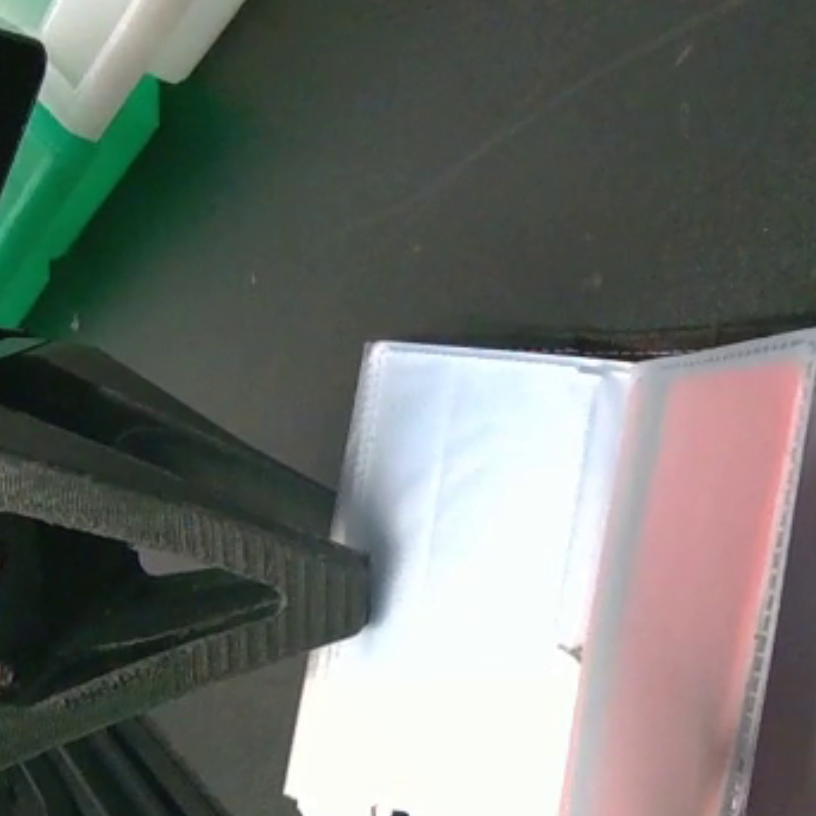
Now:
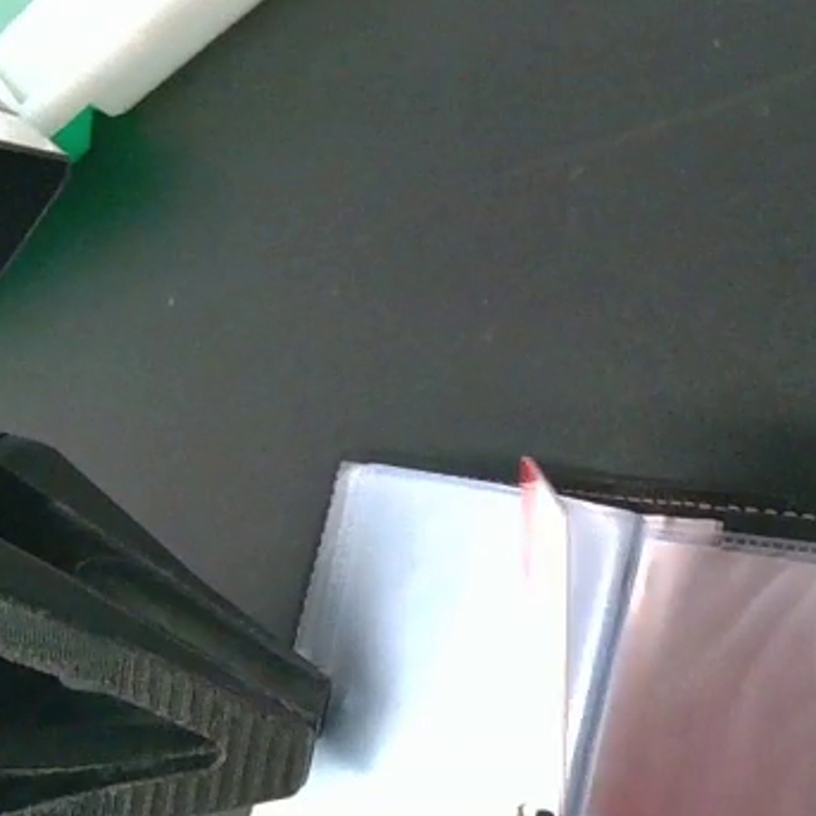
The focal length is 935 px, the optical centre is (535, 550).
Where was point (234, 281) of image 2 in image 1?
[311, 247]
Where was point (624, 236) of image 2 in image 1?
[750, 124]
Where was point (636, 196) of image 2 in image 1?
[761, 68]
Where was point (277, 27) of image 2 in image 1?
out of view
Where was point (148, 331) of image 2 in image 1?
[234, 314]
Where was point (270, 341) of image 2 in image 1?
[353, 310]
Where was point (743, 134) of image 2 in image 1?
out of view
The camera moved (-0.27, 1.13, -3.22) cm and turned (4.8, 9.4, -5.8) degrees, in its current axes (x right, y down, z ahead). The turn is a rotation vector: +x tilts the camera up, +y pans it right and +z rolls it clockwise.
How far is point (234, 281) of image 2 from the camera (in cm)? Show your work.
In image 1: (311, 247)
Lens distortion: small
Corrected for the turn = (311, 247) rotated by (-4.8, -9.4, 5.8) degrees = (178, 289)
Shift in x = 178 - 234 = -56 px
Pixels from centre = 178 - 535 = -357 px
Depth = (focal length * move right - pixels from centre * move ahead) / shift = (935 * (-0.27) - (-357) * (-3.22)) / (-56) = (-252.45 - 1149.54) / (-56) = -1401.99 / (-56) = 25.0 cm
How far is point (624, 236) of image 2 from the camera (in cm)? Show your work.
In image 1: (750, 124)
Lens distortion: small
Corrected for the turn = (750, 124) rotated by (-4.8, -9.4, 5.8) degrees = (624, 240)
Shift in y = 240 - 236 = 4 px, too small to triangulate
Depth ~ 17.7 cm
